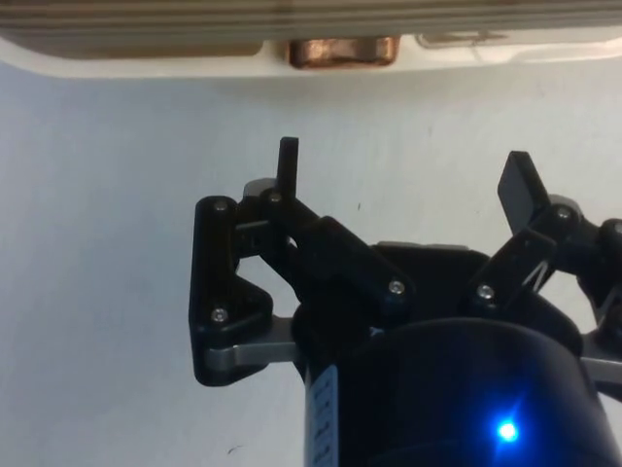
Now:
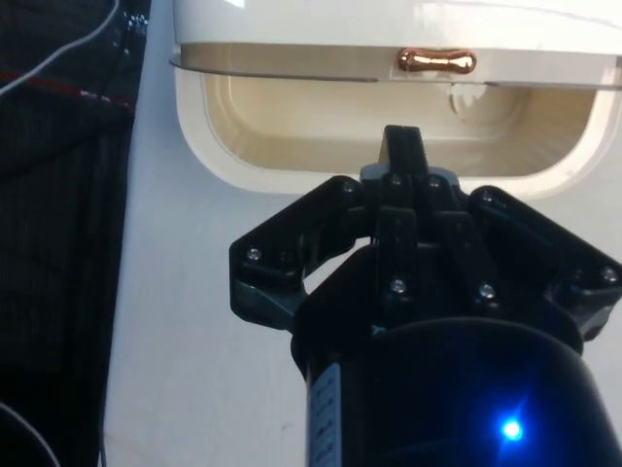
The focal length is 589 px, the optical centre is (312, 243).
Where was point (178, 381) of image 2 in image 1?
[65, 395]
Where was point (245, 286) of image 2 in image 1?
moved
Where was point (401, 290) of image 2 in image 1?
moved
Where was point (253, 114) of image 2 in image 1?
out of view
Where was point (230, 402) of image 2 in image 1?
[146, 417]
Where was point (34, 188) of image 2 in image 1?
out of view
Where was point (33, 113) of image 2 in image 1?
out of view
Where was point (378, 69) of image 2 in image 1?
out of view
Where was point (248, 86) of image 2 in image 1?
out of view
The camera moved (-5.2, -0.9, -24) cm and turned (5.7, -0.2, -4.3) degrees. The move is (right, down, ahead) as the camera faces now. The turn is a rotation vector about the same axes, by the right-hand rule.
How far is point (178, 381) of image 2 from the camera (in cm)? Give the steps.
In image 1: (65, 395)
Lens distortion: small
Corrected for the turn = (65, 395) rotated by (-5.7, 0.2, 4.3) degrees = (47, 439)
Disparity in x = 47 − 178 = -131 px
Pixels from centre = 47 − 312 = -265 px
Depth = (focal length × move right − pixels from centre × move ahead) / disparity = (589 × (-5.2) − (-265) × (-24)) / (-131) = (-3062.8 − 6360) / (-131) = -9422.8 / (-131) = 71.9 cm
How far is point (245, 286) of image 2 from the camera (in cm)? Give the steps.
In image 1: it moved, so can't triangulate
Depth by eye ≈ 15.8 cm
